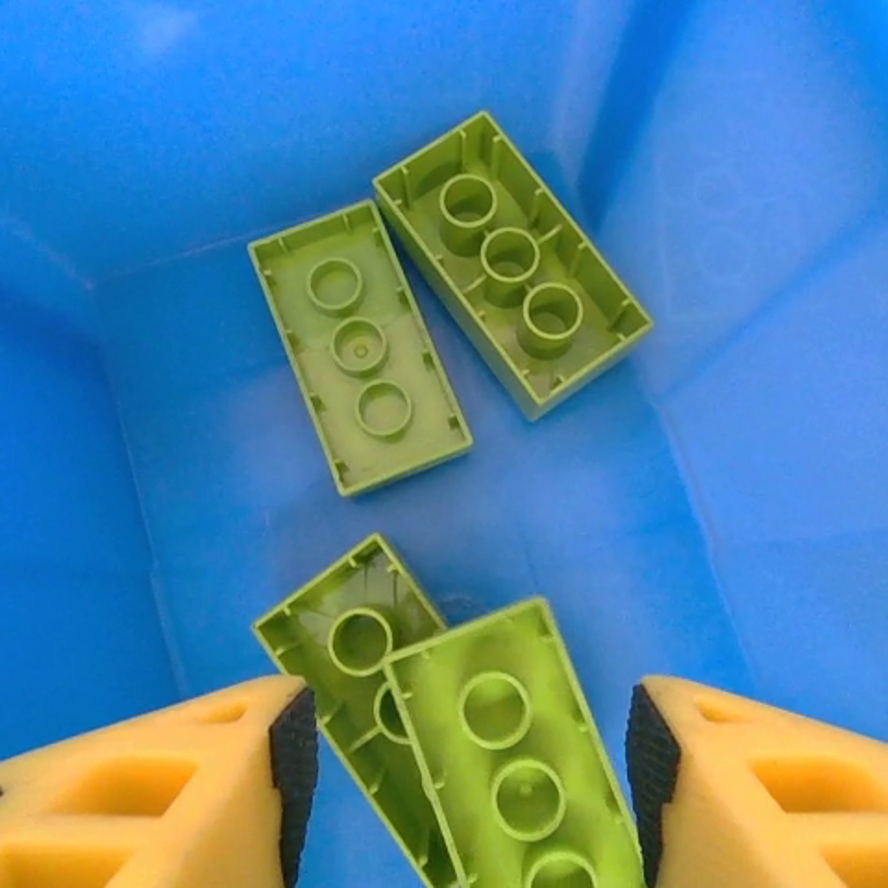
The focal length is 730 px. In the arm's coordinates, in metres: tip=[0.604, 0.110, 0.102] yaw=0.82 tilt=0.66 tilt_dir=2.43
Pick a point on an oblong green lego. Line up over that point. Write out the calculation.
Oblong green lego: at (522, 787)
Where the gripper would land: (478, 676)
Gap right in the image ~ 0.008 m
Gap up in the image ~ -0.019 m
Image right, in the arm's axes = (cos(yaw), sin(yaw)) = (cos(0.82), sin(0.82)) = (0.682, 0.731)
Image up, in the arm's axes = (-sin(yaw), cos(yaw)) = (-0.731, 0.682)
Move = gap right * image right + gap up * image up = 0.008 * (0.682, 0.731) + (-0.019) * (-0.731, 0.682) = (0.019, -0.007) m
Goal = tip + move = (0.604, 0.110) + (0.019, -0.007) = (0.623, 0.103) m
Distance to move = sqrt(0.019**2 + (-0.007)**2) = 0.02025 m
Already lined up (within 0.02 m)? 0.02025 >= 0.02, so no
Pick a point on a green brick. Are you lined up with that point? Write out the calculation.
Green brick: at (542, 306)
Where the gripper would land: (478, 676)
Gap right in the image ~ 0.015 m
Gap up in the image ~ 0.078 m
Image right, in the arm's axes = (cos(yaw), sin(yaw)) = (cos(0.82), sin(0.82)) = (0.682, 0.731)
Image up, in the arm's axes = (-sin(yaw), cos(yaw)) = (-0.731, 0.682)
Move = gap right * image right + gap up * image up = 0.015 * (0.682, 0.731) + 0.078 * (-0.731, 0.682) = (-0.047, 0.064) m
Goal = tip + move = (0.604, 0.110) + (-0.047, 0.064) = (0.557, 0.174) m
Distance to move = sqrt((-0.047)**2 + 0.064**2) = 0.079 m
Lined up (within 0.02 m)? 0.079 >= 0.02, so no
